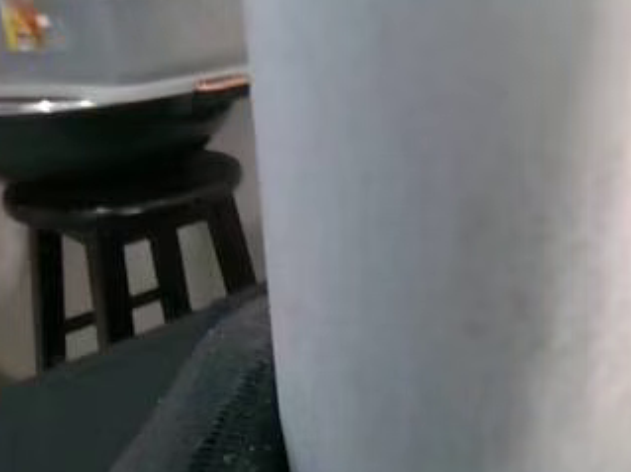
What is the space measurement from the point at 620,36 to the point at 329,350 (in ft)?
0.099

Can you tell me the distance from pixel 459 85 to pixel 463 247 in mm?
11

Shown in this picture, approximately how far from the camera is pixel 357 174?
55 millimetres

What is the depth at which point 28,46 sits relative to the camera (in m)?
0.761

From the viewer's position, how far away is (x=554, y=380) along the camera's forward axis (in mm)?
55

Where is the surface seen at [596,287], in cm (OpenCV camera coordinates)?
(1.9, 0.4, 5.4)

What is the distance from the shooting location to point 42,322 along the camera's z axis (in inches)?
35.60

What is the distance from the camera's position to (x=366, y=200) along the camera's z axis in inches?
2.16

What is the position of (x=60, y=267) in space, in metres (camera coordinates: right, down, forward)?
(-0.274, 0.034, 0.889)

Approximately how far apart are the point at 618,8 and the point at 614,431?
0.100ft

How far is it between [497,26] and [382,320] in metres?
0.021

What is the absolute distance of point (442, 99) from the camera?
52mm

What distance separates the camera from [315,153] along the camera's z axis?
5.6 cm

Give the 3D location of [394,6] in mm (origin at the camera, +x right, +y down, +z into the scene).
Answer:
(5, -15, 52)

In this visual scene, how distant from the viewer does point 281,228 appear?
0.061m

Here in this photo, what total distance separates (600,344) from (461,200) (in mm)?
15

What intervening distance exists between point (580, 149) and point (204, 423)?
0.037 metres

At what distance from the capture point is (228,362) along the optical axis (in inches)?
2.88
